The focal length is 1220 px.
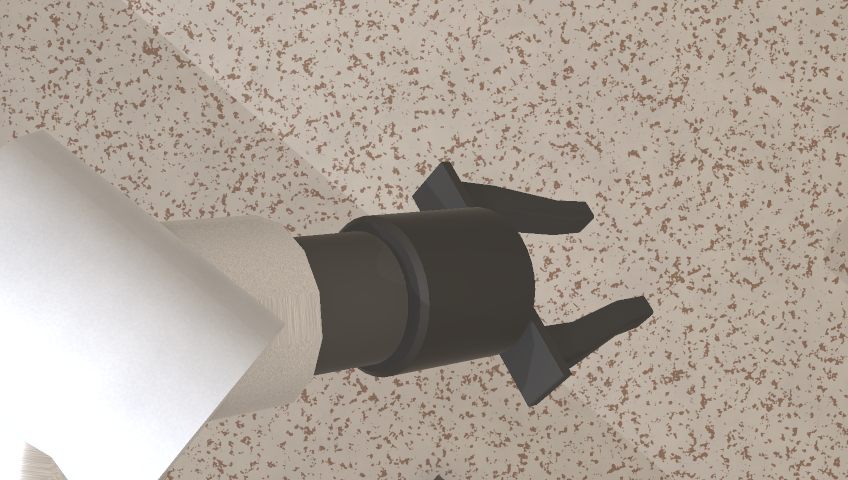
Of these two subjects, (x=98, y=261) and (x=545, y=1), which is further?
(x=545, y=1)

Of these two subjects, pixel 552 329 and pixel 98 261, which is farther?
pixel 552 329

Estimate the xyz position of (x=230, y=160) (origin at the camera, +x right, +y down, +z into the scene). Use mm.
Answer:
(-233, -96, 1467)

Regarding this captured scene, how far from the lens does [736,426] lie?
1.49m

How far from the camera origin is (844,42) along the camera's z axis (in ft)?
4.81

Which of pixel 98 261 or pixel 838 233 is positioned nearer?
pixel 98 261

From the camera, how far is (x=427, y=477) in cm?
148.6

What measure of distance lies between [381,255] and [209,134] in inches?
41.90

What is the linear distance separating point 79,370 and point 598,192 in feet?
3.88

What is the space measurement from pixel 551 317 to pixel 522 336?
1.00 meters

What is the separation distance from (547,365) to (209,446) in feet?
3.51

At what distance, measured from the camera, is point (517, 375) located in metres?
0.49

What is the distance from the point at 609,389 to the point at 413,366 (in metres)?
1.06

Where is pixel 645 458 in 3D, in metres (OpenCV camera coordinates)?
(0.270, 0.266, 1.487)

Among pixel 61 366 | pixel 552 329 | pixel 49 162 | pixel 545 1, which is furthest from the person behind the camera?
pixel 545 1

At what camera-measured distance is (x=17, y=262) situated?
13.25 inches

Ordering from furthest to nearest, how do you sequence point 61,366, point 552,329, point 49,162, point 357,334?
point 552,329 → point 357,334 → point 49,162 → point 61,366

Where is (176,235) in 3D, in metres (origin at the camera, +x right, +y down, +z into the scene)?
(-0.078, -0.001, 0.384)

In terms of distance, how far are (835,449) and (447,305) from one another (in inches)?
46.34

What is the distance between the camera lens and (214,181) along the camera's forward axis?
4.817 feet

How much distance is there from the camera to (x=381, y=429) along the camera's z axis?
148.3cm

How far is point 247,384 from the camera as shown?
0.39 metres

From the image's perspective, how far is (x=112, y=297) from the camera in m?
0.34
